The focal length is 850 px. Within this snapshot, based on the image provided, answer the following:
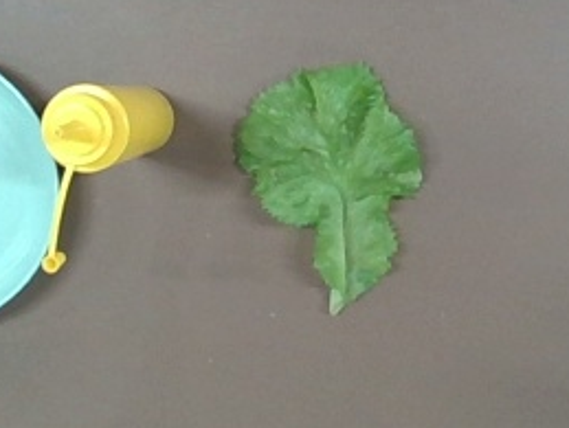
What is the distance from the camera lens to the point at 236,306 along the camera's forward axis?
0.614 metres

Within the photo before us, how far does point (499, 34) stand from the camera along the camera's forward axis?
566mm

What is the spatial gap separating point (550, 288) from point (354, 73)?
0.668 feet

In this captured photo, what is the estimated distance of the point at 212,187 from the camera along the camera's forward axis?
60.2cm

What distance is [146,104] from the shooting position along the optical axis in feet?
1.719

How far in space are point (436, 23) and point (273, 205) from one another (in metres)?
0.167

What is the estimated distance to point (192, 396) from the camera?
0.628 meters

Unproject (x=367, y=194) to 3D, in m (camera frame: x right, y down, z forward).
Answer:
(0.058, -0.014, 0.583)

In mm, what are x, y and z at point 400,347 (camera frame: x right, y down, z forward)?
(83, 94, 609)

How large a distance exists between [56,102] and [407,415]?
335mm

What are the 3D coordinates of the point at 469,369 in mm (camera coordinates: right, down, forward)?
(132, 110, 607)

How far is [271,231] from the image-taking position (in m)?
0.603

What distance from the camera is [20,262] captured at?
0.604m

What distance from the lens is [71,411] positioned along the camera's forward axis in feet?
2.095

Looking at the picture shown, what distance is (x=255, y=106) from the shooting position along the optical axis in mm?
585

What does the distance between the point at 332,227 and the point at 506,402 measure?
179 mm

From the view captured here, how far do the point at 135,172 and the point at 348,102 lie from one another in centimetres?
15.8

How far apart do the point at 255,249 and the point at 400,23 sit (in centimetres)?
18.7
